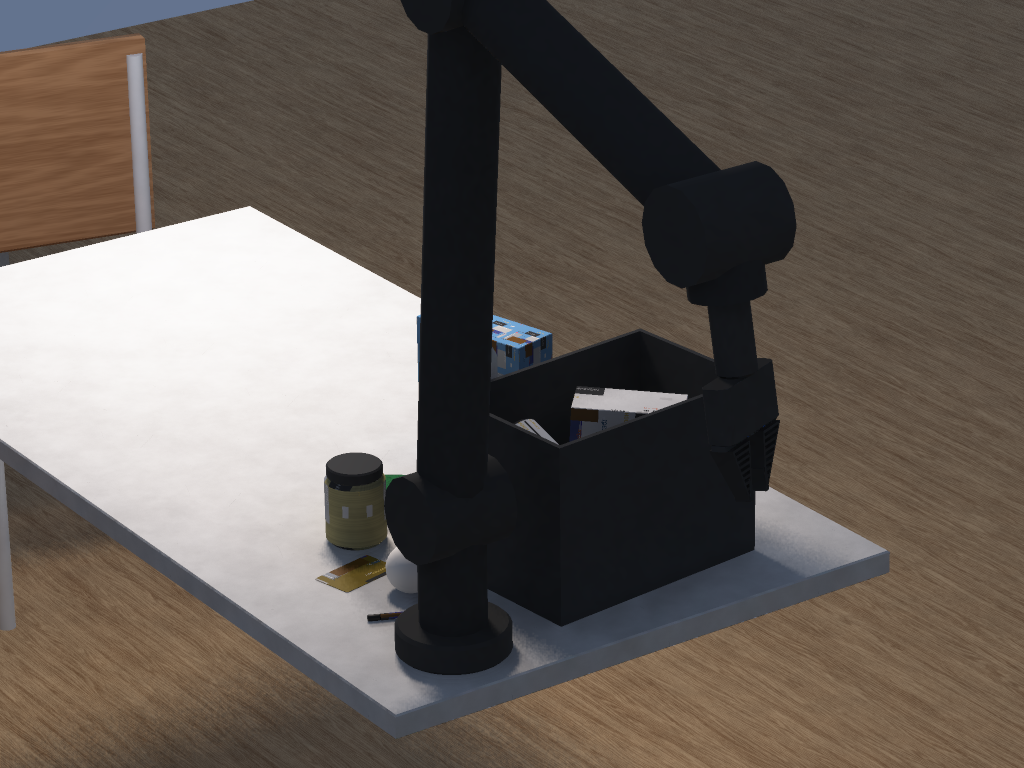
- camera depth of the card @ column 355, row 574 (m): 4.4
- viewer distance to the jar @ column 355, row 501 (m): 4.4
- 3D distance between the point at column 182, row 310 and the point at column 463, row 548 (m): 1.1
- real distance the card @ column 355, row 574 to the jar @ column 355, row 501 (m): 0.1
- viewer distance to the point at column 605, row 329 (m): 7.3
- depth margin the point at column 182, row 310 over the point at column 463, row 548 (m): 1.0
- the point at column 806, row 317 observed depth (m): 7.4
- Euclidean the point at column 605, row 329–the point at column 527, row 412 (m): 3.0
